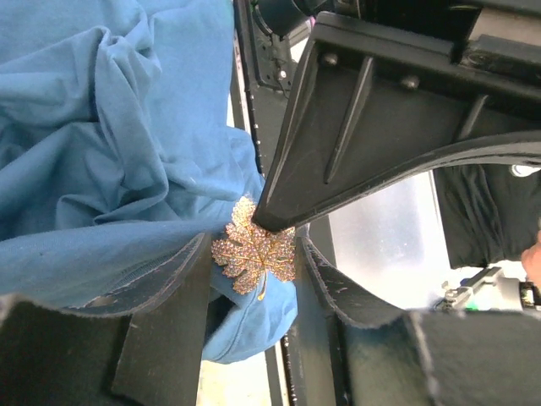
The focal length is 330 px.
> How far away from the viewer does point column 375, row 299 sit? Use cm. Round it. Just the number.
8
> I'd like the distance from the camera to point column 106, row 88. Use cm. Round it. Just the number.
20
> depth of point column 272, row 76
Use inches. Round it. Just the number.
17
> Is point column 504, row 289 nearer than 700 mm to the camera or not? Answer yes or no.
No.
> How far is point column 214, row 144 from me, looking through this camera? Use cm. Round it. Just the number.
34
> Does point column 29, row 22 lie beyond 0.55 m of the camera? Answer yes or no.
No.
